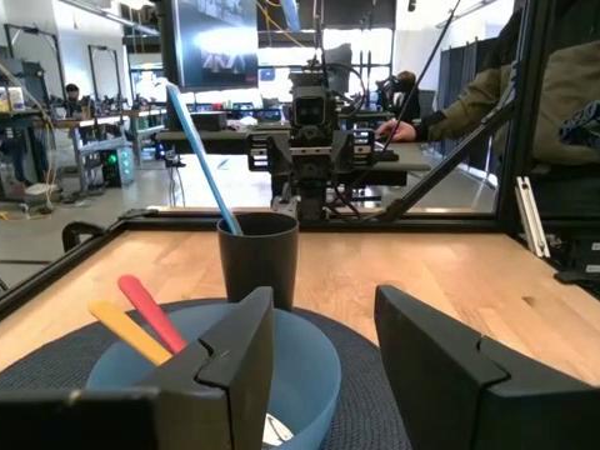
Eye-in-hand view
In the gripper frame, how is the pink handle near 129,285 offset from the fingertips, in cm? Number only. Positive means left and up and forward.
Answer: [14.1, -10.4, 20.5]
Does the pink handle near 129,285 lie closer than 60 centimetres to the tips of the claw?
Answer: Yes.
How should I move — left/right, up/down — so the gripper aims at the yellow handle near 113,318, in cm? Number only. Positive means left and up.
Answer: [14.2, -11.4]
